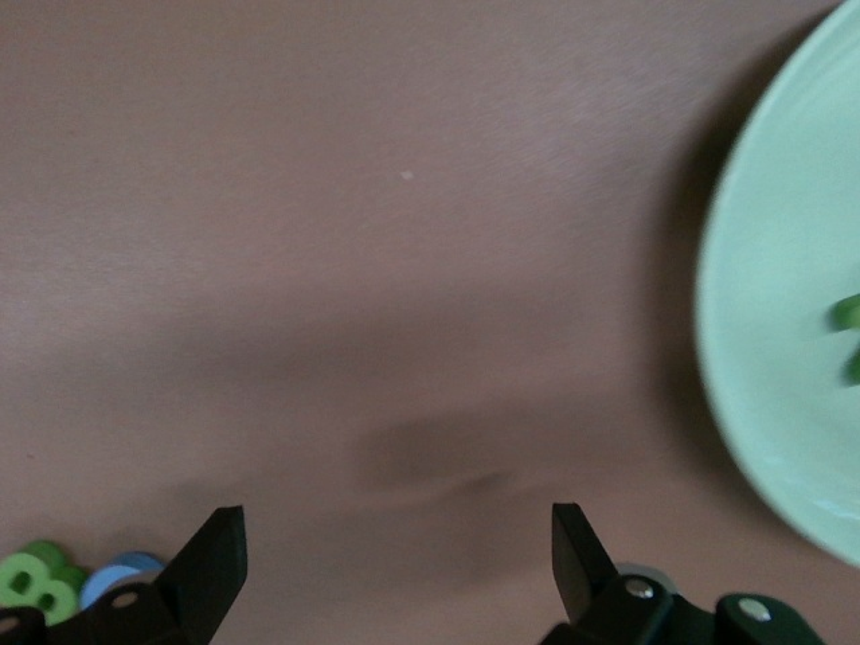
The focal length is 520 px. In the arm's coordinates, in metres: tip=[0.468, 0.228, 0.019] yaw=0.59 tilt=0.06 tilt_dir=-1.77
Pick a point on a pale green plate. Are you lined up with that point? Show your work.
Pale green plate: at (781, 254)
Spot straight below the gripper: (405, 478)
Offset right in the image ~ 0.123 m
Offset up in the image ~ 0.079 m
Image right, in the arm's axes = (cos(yaw), sin(yaw)) = (cos(0.59), sin(0.59)) = (0.831, 0.556)
Image up, in the arm's axes = (-sin(yaw), cos(yaw)) = (-0.556, 0.831)
Move = offset right * image right + offset up * image up = 0.123 * (0.831, 0.556) + 0.079 * (-0.556, 0.831) = (0.058, 0.134) m
Goal = tip + move = (0.468, 0.228) + (0.058, 0.134) = (0.526, 0.362) m
Length of the move = sqrt(0.058**2 + 0.134**2) = 0.146 m
Lined up (within 0.02 m)? 0.146 >= 0.02, so no
